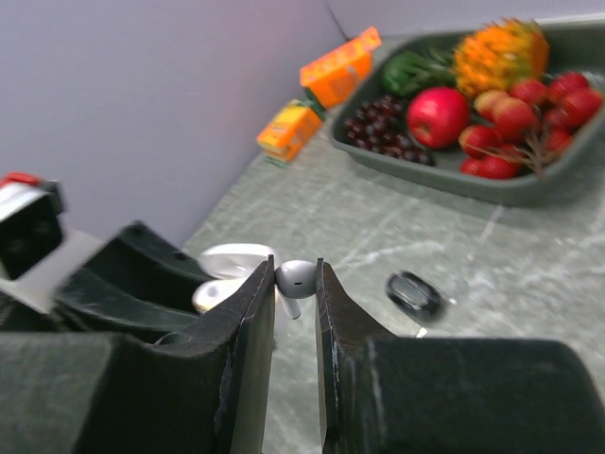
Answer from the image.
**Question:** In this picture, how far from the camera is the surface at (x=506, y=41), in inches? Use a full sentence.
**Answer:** The distance between the lens and the surface at (x=506, y=41) is 17.4 inches.

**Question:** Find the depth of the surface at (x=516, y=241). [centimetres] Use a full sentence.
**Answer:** The camera sees the surface at (x=516, y=241) at a depth of 39.8 centimetres.

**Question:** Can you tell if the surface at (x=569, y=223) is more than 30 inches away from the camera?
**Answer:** no

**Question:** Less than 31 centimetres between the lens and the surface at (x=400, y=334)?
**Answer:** no

